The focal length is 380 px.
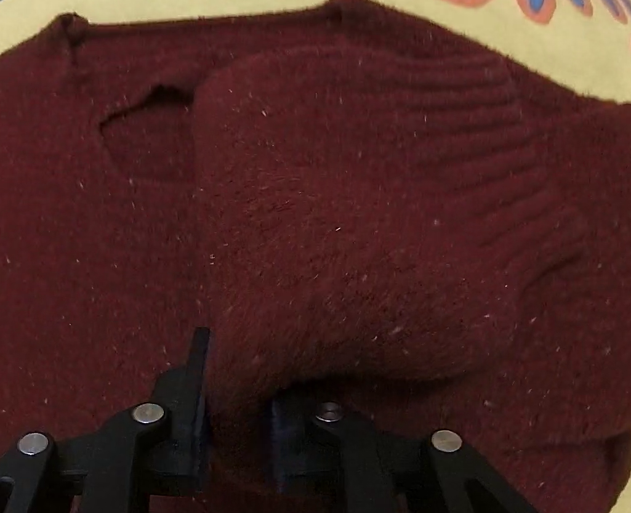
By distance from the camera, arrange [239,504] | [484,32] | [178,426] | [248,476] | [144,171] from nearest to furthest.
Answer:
[178,426], [248,476], [239,504], [144,171], [484,32]

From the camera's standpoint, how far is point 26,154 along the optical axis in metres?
0.147

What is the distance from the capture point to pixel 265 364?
0.283ft

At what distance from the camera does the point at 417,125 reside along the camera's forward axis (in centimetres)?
14.5

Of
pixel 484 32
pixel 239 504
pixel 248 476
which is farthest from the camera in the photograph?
pixel 484 32

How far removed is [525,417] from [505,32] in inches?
8.04

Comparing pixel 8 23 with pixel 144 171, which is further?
pixel 8 23

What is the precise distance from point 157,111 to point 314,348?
12.8 cm

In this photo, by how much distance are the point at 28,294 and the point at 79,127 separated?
84mm

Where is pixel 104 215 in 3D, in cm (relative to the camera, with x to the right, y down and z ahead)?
(-8.7, -1.7, 14.1)

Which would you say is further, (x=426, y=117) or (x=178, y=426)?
(x=426, y=117)

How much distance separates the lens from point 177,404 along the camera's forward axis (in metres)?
0.080

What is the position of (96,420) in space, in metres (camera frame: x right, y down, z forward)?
(-0.082, 0.066, 0.121)

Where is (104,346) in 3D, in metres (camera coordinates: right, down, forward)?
(-0.080, 0.036, 0.128)

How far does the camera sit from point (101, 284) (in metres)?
0.134

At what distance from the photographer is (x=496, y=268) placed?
132 mm

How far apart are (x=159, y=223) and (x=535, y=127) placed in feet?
0.574

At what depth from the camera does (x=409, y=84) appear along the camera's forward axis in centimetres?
14.8

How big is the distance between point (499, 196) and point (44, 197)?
20.1cm

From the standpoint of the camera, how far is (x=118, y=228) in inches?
5.49

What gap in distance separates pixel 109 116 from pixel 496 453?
8.78 inches

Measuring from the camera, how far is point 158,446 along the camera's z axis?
0.223ft
